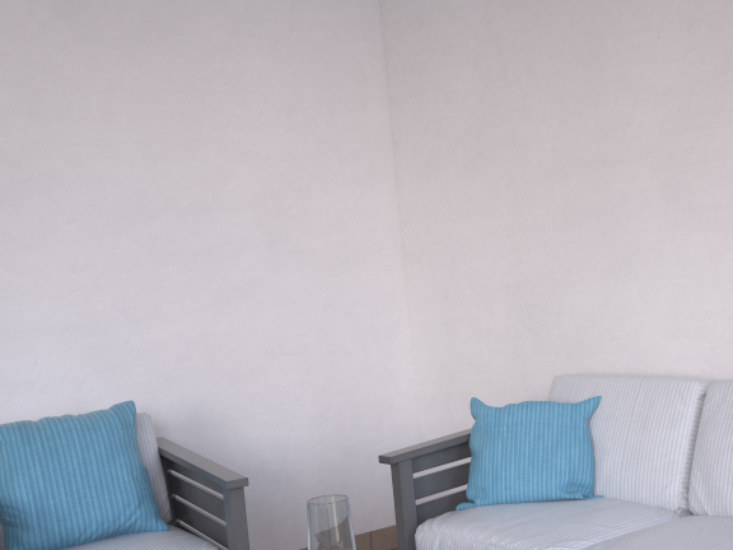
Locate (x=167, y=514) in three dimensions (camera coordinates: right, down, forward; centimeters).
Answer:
(-66, 80, 380)

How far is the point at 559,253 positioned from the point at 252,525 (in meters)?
1.58

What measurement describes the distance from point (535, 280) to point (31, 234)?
178 centimetres

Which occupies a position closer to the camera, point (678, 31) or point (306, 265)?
point (678, 31)

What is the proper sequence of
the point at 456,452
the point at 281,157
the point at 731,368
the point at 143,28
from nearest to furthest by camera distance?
the point at 731,368 < the point at 456,452 < the point at 143,28 < the point at 281,157

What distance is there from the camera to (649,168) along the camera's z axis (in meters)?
3.59

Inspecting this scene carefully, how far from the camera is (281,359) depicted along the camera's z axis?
4.47 m

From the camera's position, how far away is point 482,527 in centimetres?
323

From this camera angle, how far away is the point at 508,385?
428 centimetres

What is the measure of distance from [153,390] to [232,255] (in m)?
0.59

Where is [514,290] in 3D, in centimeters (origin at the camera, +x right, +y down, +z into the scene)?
(56, 6, 420)

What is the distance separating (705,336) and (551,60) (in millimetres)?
1139

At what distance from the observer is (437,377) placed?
466 cm

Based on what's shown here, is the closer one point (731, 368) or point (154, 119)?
point (731, 368)

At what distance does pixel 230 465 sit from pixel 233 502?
3.22 ft

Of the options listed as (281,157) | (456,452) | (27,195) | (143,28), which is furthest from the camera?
(281,157)

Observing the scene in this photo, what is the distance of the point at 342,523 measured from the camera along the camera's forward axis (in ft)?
6.81

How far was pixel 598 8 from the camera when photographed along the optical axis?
3.73 metres

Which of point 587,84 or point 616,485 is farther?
point 587,84

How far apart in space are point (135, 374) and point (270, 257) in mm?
703

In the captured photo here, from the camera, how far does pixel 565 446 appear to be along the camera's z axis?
3.46 meters

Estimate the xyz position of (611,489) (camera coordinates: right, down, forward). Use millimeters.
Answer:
(748, 656, 3392)

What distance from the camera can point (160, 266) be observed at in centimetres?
422
